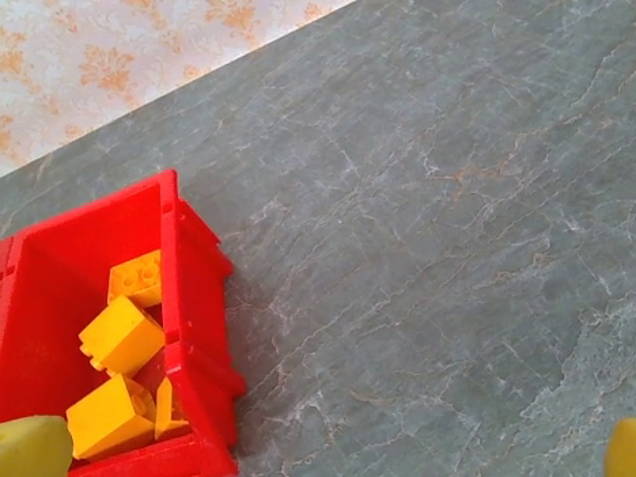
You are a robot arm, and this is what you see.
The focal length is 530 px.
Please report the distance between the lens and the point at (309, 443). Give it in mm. 290 millimetres
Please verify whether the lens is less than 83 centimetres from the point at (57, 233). yep
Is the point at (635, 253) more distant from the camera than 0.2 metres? yep
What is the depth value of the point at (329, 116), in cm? 43.8 centimetres
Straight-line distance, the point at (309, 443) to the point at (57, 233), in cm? 21.1 centimetres
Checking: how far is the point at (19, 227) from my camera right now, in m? 0.501 metres
